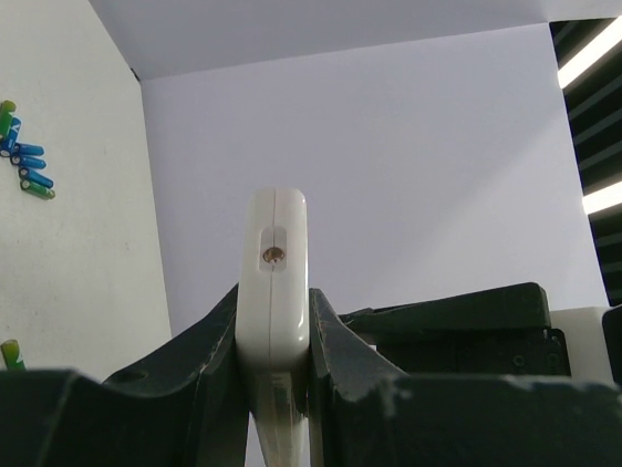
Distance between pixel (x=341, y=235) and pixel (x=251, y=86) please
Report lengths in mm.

They're about 378 mm apart.

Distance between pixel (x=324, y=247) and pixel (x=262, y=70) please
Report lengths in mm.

They're about 414 mm apart.

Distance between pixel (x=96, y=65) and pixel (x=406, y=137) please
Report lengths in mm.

They're about 601 mm apart.

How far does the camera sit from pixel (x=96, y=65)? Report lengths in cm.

I'd say 65.1 cm.

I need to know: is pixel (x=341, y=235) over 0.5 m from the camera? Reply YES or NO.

YES.

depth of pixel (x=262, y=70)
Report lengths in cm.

It's 95.4 cm away.

